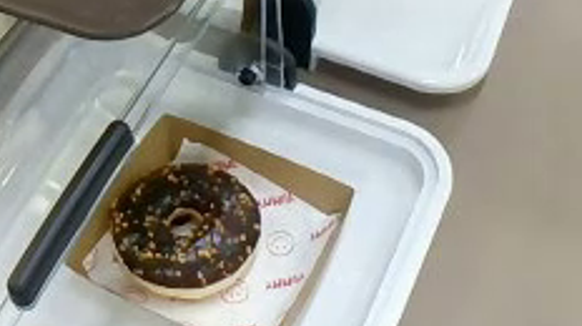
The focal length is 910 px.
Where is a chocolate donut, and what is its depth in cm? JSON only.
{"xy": [186, 226], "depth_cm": 56.5}
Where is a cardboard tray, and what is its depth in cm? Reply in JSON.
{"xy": [159, 146], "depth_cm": 59.9}
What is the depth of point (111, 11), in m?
0.408
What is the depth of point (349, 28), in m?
0.687
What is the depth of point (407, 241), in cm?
56.9
